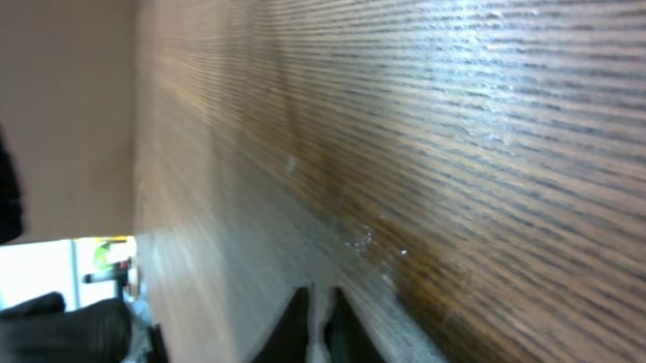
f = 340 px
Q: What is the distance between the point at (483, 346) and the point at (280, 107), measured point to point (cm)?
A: 11.9 centimetres
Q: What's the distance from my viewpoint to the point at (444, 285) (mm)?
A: 84 millimetres
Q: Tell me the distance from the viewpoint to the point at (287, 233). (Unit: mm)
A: 152 millimetres
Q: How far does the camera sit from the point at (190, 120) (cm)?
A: 29.5 centimetres
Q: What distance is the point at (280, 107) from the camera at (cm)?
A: 15.3 centimetres
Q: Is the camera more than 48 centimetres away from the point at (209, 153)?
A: nope
